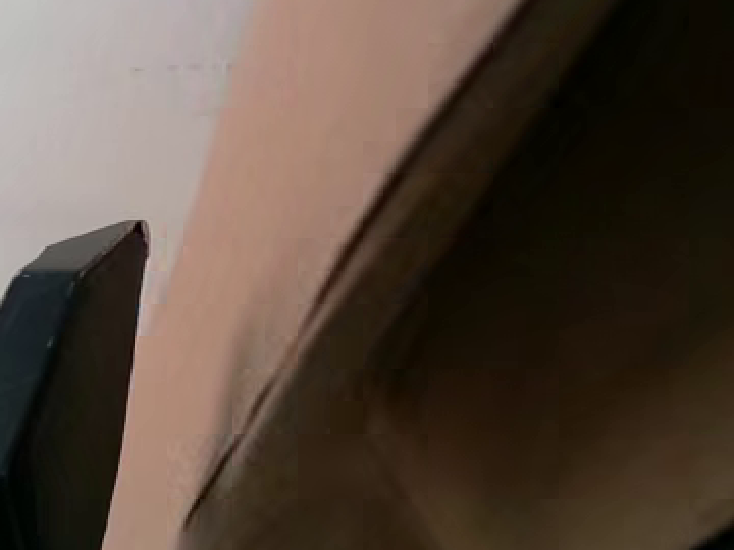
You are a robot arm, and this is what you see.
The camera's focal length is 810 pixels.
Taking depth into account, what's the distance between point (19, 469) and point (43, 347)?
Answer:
Around 10 mm.
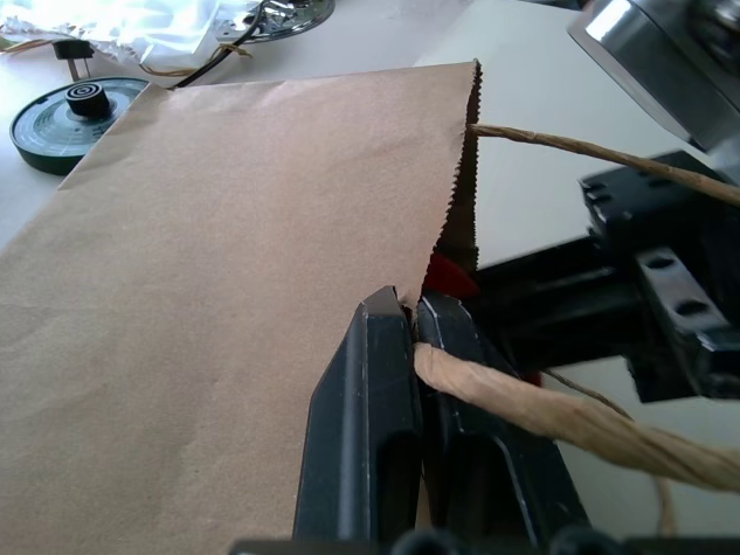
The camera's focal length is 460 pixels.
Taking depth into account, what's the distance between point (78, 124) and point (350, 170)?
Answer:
Around 297 mm.
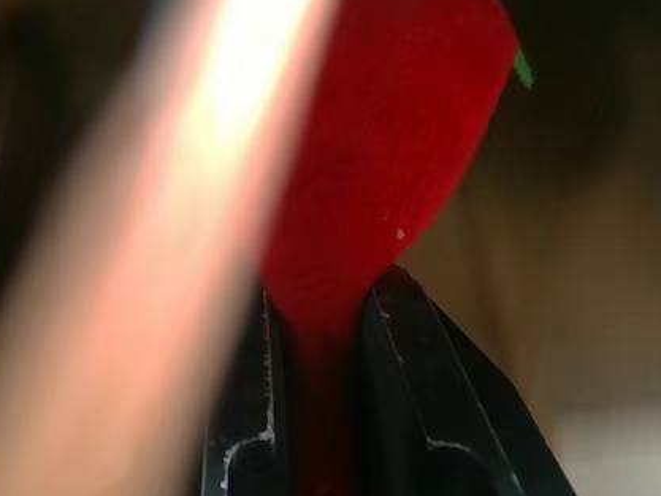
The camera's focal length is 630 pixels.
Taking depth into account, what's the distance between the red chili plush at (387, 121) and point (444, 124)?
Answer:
Around 8 mm.
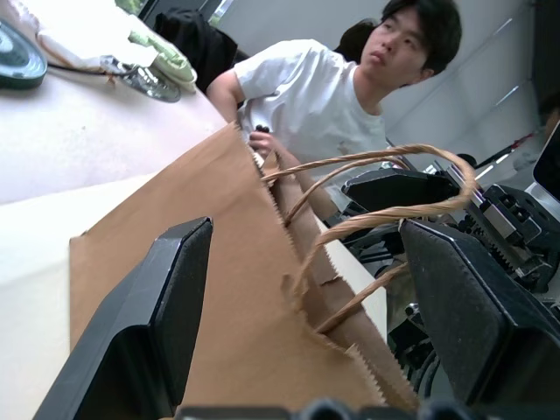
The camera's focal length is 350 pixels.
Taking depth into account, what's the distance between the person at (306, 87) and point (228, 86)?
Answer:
Around 201 mm.
